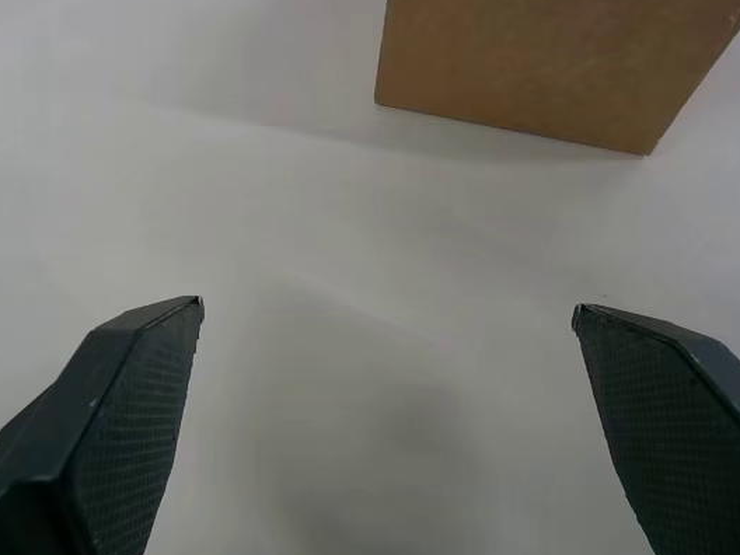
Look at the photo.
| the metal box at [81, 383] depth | not found |
| box (x, y) | [561, 38] |
